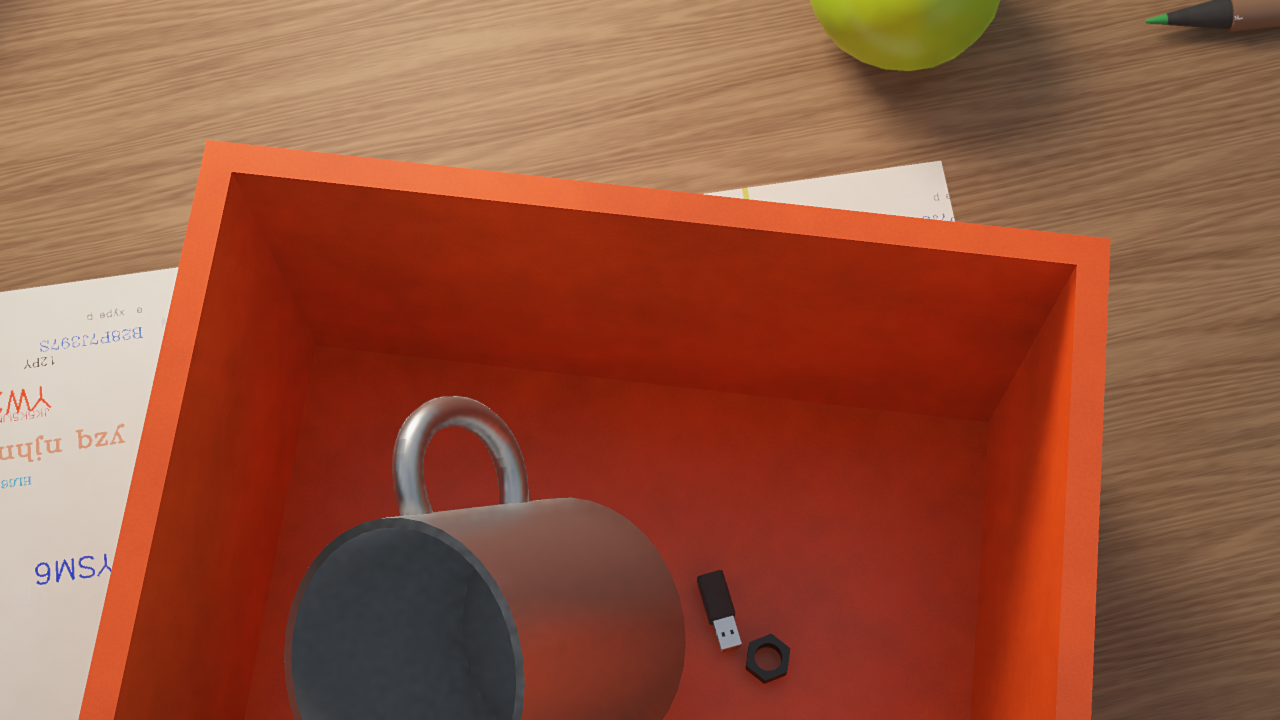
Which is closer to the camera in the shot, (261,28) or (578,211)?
(578,211)

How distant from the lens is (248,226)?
0.65 m

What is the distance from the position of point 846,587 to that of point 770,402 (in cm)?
8.2

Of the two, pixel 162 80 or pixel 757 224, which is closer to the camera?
pixel 757 224

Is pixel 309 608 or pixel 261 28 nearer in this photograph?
pixel 309 608

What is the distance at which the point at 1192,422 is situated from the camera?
30.21 inches

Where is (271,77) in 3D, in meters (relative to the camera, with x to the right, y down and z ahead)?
(-0.162, -0.124, 0.823)

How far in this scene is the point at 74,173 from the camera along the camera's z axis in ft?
2.65

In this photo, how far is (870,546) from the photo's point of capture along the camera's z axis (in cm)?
74.7

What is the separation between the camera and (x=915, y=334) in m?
0.68

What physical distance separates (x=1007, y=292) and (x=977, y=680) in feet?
0.55

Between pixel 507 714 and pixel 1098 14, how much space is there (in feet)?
1.36

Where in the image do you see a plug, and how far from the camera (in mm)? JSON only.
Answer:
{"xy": [719, 609], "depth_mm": 727}

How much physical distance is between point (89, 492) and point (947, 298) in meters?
0.36

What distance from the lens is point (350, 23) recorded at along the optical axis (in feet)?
2.73

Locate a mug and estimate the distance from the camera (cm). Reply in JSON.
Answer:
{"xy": [446, 628], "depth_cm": 65.3}

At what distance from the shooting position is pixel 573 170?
80.7cm

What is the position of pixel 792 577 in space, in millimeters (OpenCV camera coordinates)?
(61, 86, 743)

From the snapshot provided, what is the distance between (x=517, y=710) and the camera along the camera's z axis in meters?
0.54
